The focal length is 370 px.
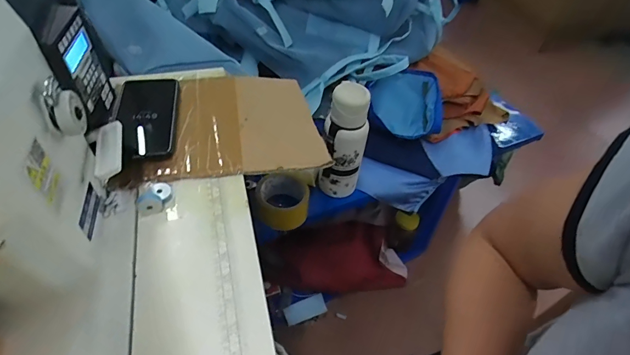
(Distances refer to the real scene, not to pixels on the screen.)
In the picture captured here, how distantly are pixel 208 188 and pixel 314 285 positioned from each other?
0.734 m

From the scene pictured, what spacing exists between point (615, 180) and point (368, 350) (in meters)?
0.992

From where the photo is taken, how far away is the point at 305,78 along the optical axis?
36.80 inches

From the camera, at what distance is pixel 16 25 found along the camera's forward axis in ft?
1.016

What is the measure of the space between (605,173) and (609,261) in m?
0.060

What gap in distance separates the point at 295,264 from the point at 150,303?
752mm

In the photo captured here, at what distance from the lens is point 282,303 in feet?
3.602

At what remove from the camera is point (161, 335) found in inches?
13.54

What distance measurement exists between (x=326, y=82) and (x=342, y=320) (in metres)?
0.684

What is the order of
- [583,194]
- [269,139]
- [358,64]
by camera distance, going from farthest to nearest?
[358,64] > [269,139] > [583,194]

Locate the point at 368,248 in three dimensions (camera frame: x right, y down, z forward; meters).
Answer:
(0.164, 0.216, 1.134)

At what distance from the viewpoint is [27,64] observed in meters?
0.316

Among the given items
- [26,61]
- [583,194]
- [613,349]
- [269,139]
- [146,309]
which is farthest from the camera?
[269,139]

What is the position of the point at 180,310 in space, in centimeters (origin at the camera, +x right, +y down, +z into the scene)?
(-12.9, 12.8, 36.1)

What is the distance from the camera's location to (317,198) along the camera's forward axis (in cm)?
74.7

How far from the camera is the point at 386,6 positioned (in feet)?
2.817

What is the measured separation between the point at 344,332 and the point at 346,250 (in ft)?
0.790

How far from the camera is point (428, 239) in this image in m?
1.157

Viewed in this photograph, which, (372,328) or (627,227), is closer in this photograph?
(627,227)

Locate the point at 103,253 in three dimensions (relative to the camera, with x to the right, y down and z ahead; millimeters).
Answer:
(-221, 79, 396)

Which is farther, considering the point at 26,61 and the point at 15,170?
the point at 26,61

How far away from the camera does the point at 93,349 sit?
0.326m

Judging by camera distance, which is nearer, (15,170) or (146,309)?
(15,170)
